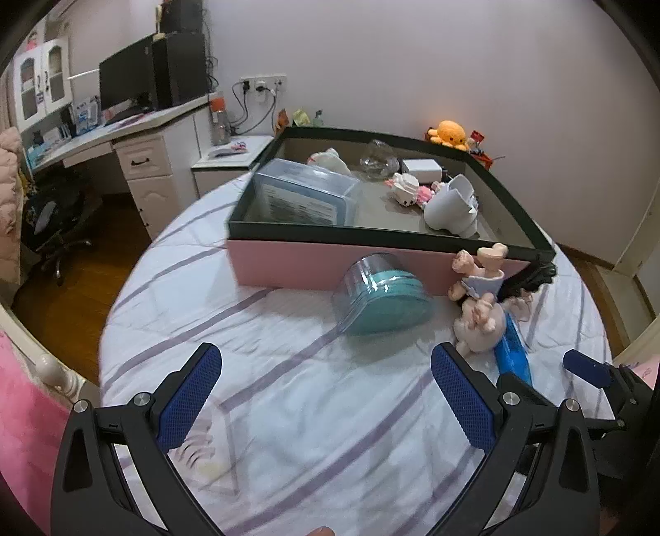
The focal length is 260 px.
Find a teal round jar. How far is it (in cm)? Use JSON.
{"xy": [382, 295], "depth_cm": 13.9}
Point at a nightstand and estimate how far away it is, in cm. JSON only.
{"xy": [231, 161], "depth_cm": 100.5}
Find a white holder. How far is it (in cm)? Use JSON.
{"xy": [452, 204], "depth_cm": 21.7}
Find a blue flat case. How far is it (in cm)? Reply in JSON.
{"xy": [512, 353], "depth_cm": 14.7}
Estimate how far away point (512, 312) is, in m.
0.186
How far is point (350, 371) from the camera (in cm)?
15.2
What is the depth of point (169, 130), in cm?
76.7
